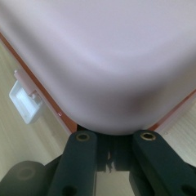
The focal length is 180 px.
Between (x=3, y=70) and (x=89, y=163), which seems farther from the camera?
(x=3, y=70)

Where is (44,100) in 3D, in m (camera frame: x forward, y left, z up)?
(0.153, 0.047, -0.003)

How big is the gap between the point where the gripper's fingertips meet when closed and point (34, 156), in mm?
195

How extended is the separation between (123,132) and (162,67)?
1.29 inches

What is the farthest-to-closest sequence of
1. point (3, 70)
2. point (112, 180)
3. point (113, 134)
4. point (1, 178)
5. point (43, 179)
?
point (3, 70) → point (1, 178) → point (112, 180) → point (113, 134) → point (43, 179)

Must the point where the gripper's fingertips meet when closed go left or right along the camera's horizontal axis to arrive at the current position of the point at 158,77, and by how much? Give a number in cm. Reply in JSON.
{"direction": "right", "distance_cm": 1.9}

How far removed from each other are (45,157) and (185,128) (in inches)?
7.81

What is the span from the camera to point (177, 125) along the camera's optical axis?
243mm

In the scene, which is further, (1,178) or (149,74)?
(1,178)

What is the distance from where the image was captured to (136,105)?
70 millimetres

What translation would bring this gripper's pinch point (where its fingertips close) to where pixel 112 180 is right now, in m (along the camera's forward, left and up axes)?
(0.117, -0.015, -0.100)

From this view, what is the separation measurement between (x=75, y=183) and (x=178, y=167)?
3.2 centimetres

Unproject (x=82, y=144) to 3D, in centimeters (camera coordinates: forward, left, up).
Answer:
(6.9, 0.6, -1.8)

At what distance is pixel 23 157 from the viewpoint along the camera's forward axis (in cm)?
26.2

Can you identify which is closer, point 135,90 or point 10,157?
point 135,90

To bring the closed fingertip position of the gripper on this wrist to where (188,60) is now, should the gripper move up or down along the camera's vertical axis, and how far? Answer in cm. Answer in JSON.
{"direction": "up", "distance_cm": 2.2}

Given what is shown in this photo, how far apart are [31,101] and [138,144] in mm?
128

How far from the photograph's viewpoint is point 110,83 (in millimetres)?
65

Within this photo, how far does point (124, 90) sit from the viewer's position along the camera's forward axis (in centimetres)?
6.5

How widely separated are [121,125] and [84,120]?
0.054 ft

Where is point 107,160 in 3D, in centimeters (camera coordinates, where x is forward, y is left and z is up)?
(8.2, -0.4, -2.9)

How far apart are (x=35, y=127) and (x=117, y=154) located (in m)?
0.227

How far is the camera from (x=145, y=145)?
0.224 ft

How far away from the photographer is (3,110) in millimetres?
304

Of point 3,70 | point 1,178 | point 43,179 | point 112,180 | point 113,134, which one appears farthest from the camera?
point 3,70

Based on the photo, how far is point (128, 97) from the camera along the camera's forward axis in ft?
0.220

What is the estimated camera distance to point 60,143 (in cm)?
26.2
